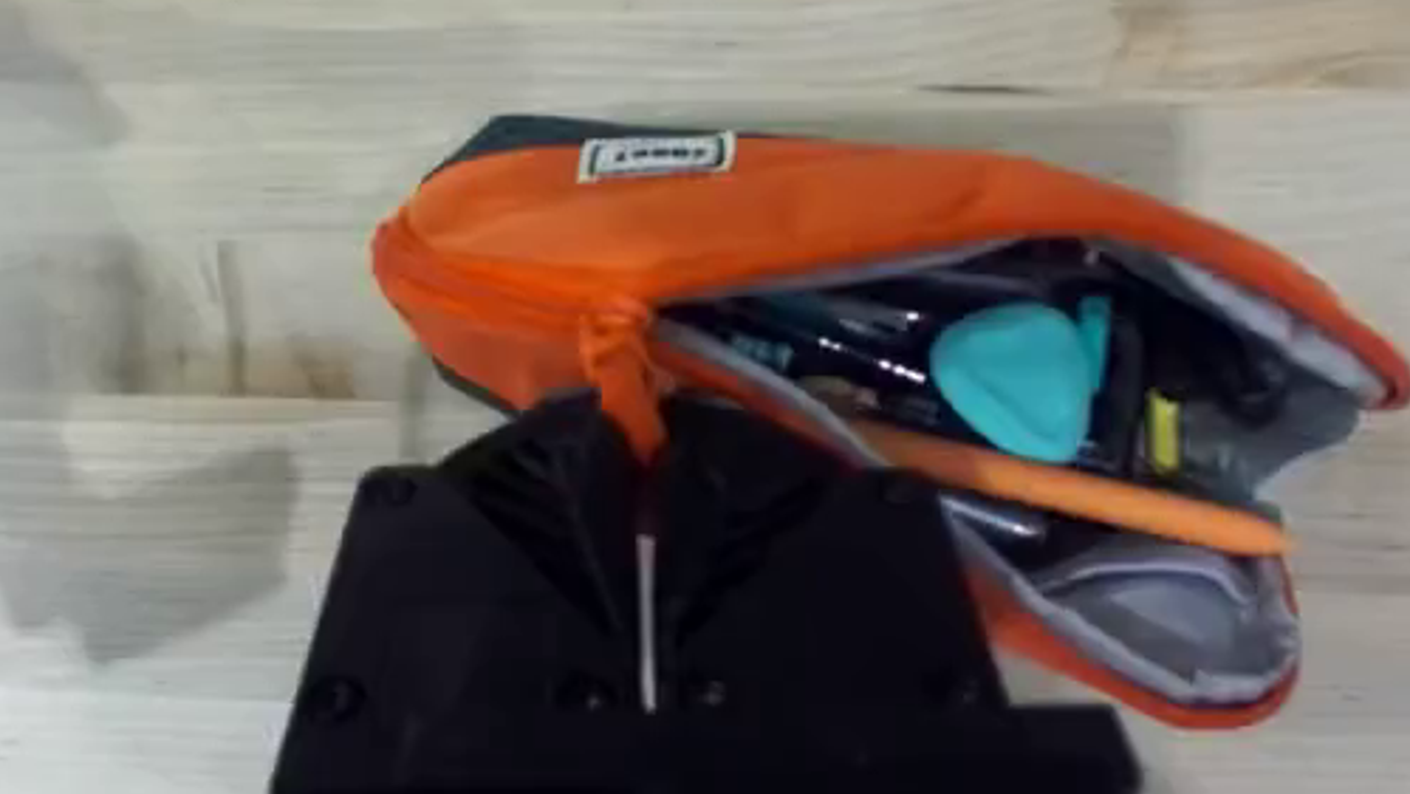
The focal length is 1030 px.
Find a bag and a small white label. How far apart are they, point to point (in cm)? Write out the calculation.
Bag: at (589, 238), depth ≈ 20.7 cm
Small white label: at (614, 156), depth ≈ 23.1 cm
Offset across the image ≈ 2.1 cm
Depth offset = 23.1 - 20.7 = 2.4 cm
Total distance = √(offset across the image² + depth offset²) = √(2.1² + 2.4²) = 3.2 cm
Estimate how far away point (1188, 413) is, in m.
0.26
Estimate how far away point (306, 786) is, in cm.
9.8
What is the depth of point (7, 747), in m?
0.32
